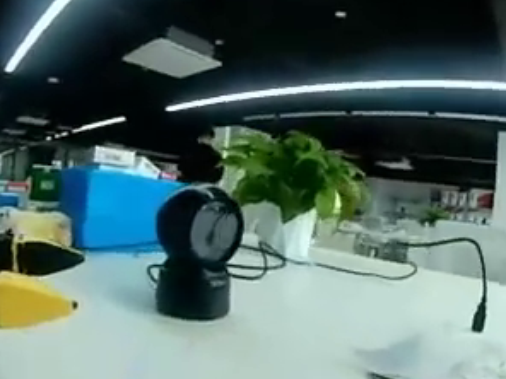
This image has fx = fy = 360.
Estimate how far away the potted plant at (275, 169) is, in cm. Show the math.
True span ~ 26.6 cm
Opposite edges: (245, 139), (324, 217)
Span in the image = sqrt((324 - 245)**2 + (217 - 139)**2) = 111 px
Distance from the camera = focal length * true span / span in the image = 360 * 26.6 / 111 = 86.3 cm
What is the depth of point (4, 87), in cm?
445.1
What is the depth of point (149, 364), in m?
0.249
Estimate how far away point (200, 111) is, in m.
5.207
